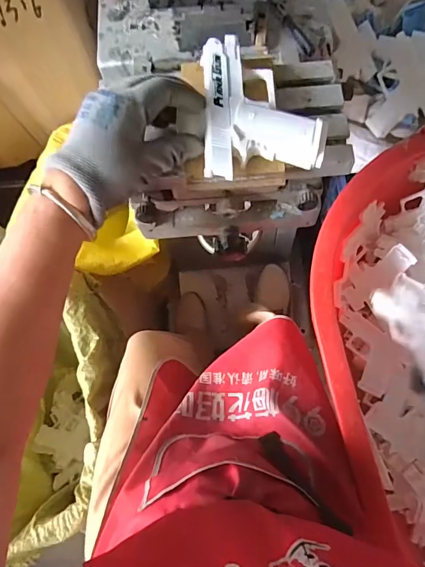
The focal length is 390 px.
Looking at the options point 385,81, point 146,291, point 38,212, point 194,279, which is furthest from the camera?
point 194,279

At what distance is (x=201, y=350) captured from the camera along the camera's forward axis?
1088 mm

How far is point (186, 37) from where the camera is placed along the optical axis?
0.489 m

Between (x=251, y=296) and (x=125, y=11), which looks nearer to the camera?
(x=125, y=11)

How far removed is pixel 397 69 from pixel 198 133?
48.4 cm

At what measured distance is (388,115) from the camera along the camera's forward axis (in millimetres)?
665

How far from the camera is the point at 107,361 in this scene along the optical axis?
0.707m

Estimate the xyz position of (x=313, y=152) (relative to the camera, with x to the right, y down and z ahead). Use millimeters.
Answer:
(87, -111, 339)

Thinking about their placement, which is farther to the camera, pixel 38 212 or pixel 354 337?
pixel 354 337

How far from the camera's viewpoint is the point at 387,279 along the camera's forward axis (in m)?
0.679

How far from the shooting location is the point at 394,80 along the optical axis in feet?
2.199

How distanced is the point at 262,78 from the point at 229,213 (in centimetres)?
12.5

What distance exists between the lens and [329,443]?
536mm

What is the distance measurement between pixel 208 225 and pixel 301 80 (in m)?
0.169

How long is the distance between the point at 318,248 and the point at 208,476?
0.369 m

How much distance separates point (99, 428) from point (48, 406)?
410 millimetres

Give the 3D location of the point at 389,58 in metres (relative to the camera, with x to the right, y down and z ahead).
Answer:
(0.295, -0.371, 0.659)

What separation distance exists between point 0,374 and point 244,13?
458 millimetres

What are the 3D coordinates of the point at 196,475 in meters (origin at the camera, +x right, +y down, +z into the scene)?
(-0.017, 0.208, 0.412)

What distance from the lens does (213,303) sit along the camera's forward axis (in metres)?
1.138

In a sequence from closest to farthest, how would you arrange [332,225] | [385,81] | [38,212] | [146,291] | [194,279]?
[38,212]
[332,225]
[385,81]
[146,291]
[194,279]

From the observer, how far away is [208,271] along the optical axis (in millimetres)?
1164

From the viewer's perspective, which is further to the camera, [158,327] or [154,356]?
[158,327]
